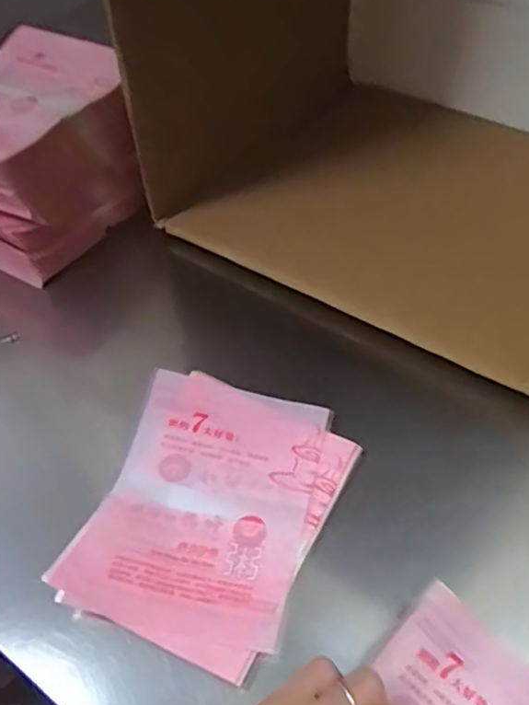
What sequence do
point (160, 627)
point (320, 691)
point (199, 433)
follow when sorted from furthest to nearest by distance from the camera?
point (199, 433) > point (160, 627) > point (320, 691)

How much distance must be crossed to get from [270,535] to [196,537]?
4.5 centimetres

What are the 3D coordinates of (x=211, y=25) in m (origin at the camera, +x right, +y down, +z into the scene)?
(-0.034, -0.213, 0.442)

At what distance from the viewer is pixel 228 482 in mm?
385

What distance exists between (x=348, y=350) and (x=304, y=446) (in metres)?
0.108

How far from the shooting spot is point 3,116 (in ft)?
1.602

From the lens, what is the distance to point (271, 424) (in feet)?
1.344

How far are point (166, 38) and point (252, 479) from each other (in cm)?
27.7

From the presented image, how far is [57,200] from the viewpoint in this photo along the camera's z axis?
0.504 m

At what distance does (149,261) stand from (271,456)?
23.8 cm

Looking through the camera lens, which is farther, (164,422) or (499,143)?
(499,143)

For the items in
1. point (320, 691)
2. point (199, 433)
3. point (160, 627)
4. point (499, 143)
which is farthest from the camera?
point (499, 143)

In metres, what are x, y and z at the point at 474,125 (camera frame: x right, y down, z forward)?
(0.177, -0.187, 0.539)

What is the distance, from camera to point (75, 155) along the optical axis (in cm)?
50.5

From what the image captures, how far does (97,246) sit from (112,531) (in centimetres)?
27.0

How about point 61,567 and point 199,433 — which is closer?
point 61,567

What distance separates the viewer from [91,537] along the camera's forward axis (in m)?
0.356

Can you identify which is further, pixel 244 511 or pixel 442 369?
pixel 442 369

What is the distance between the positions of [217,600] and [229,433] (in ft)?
0.363

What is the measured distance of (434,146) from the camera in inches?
21.08

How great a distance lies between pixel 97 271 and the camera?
55.6 cm

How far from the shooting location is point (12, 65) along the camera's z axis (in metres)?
0.537

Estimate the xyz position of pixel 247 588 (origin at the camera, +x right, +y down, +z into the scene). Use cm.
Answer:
(-0.9, 13.4, 34.3)
